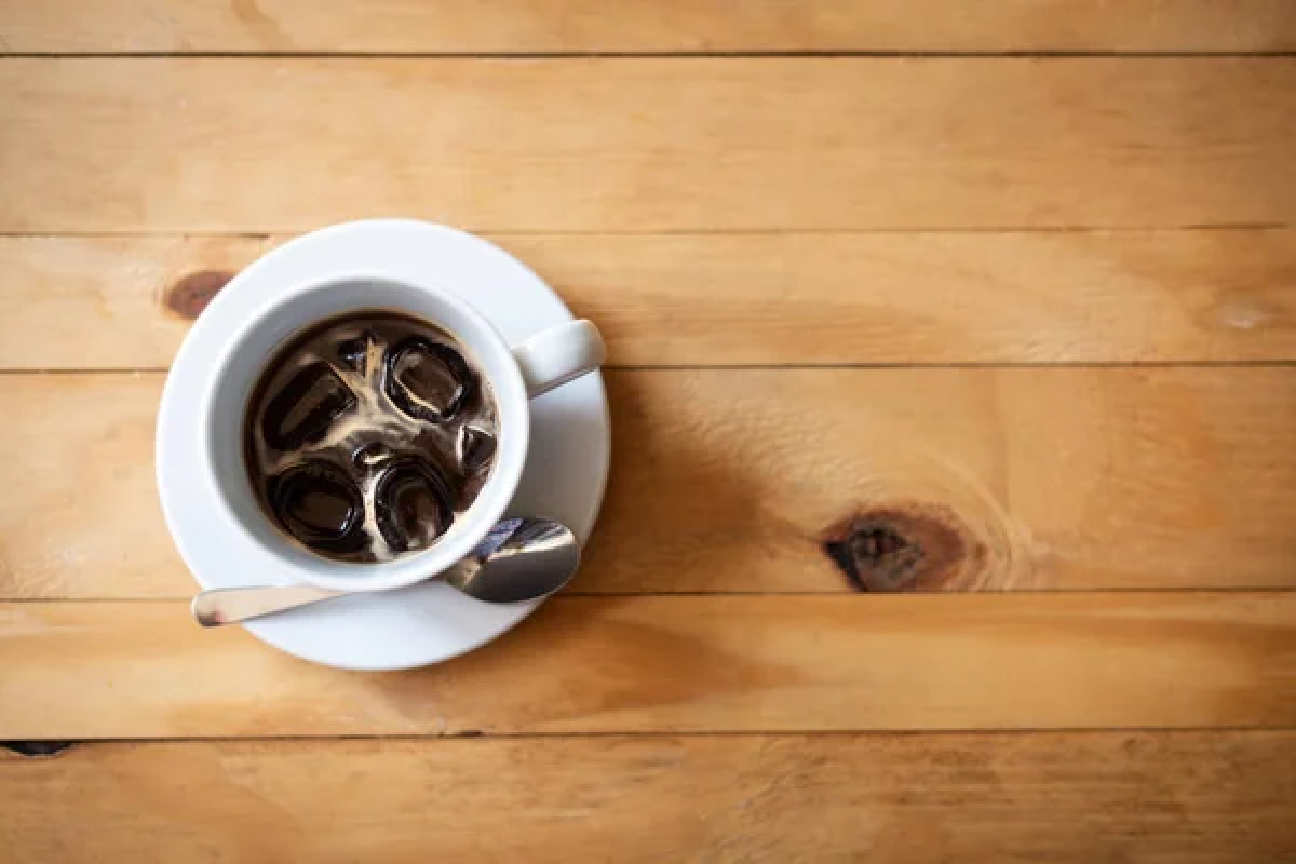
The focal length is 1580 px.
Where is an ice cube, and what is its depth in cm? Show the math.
Location: (305, 407)
Edges: (266, 441), (340, 379)
Span in pixels = sqrt((340 - 266)^2 + (441 - 379)^2) = 97 px
Real span: about 3.1 cm
Distance from the camera = focal length * real span / span in pixels = 1580 * 3.1 / 97 = 50.5 cm
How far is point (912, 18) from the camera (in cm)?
59.1
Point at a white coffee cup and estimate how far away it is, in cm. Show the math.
Location: (420, 303)
Edges: (204, 467), (601, 346)
Span in pixels = sqrt((601 - 204)^2 + (467 - 346)^2) = 415 px
Real span: about 12.4 cm
Distance from the camera = focal length * real span / span in pixels = 1580 * 12.4 / 415 = 47.2 cm
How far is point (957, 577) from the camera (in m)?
0.581
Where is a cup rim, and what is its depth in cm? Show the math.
Location: (465, 523)
Edges: (206, 467), (530, 415)
Span in pixels = sqrt((530 - 206)^2 + (467 - 415)^2) = 328 px
Real span: about 9.7 cm
Distance from the camera = focal length * real span / span in pixels = 1580 * 9.7 / 328 = 46.7 cm
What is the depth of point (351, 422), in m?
0.505
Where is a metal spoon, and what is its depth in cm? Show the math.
Location: (476, 575)
Edges: (191, 610), (579, 554)
Span in pixels = sqrt((579 - 191)^2 + (610 - 554)^2) = 392 px
Real span: about 12.9 cm
Distance from the camera = focal length * real span / span in pixels = 1580 * 12.9 / 392 = 52.0 cm
